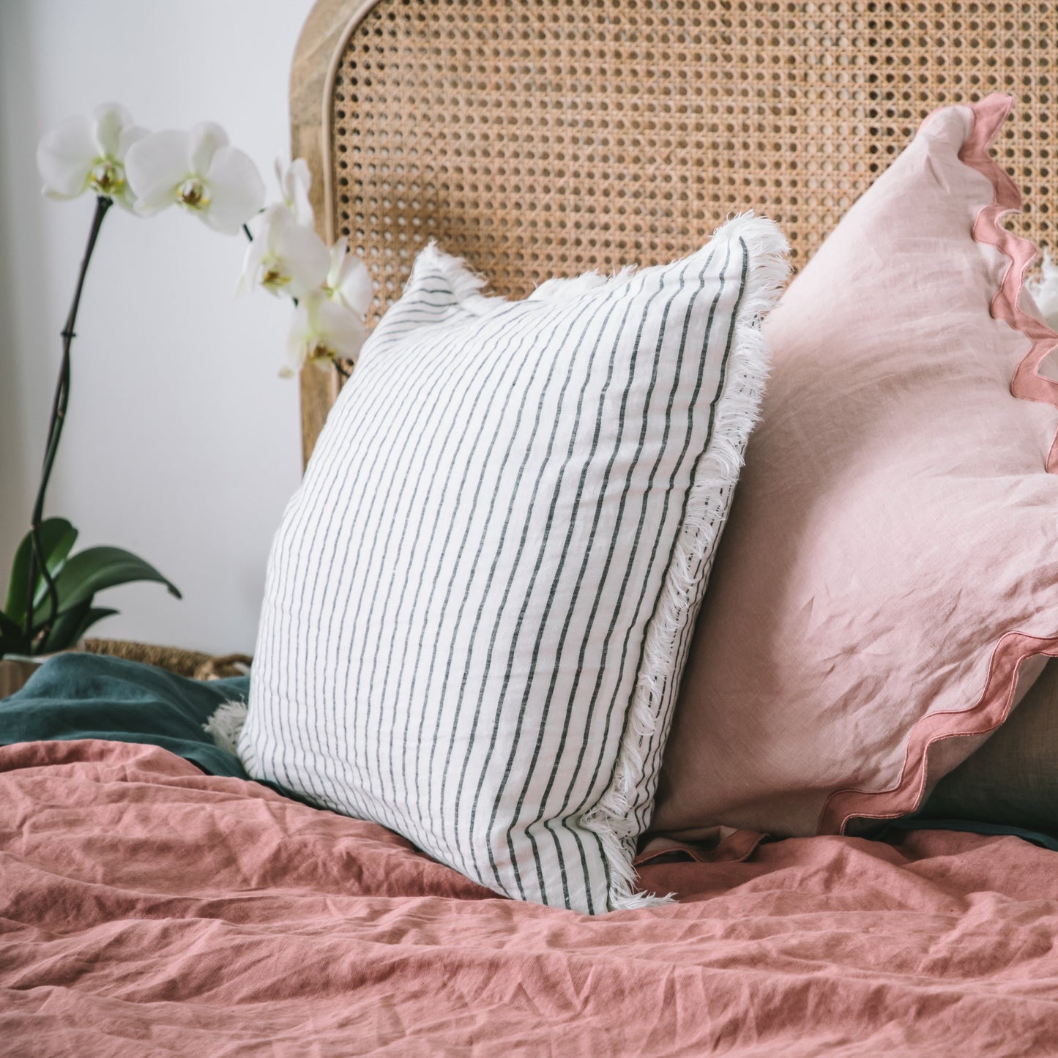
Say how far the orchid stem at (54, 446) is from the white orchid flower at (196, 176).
roughly 0.9 feet
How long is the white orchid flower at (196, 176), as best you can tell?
It's about 0.4 feet long.
